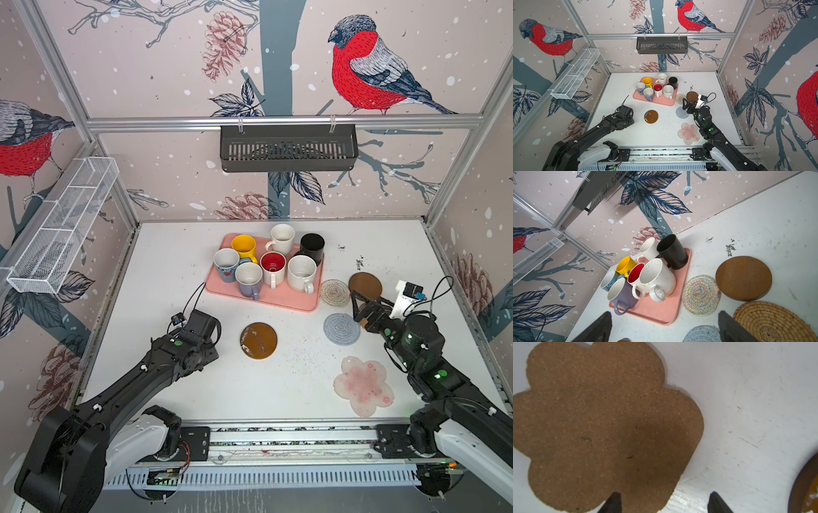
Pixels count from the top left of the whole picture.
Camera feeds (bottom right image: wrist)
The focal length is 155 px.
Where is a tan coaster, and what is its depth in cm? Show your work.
Location: (599, 420)
Opposite edges: (530, 388), (685, 468)
Apparent span = sqrt((685 - 530)^2 + (468 - 388)^2) = 174 px
Actual span ≈ 11.1 cm
Distance = focal length * actual span / apparent span = 155 * 11.1 / 174 = 9.9 cm
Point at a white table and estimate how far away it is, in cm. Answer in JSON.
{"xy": [778, 360], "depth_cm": 12.2}
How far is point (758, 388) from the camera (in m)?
0.122
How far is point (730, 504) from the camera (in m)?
0.127
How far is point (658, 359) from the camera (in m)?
0.102
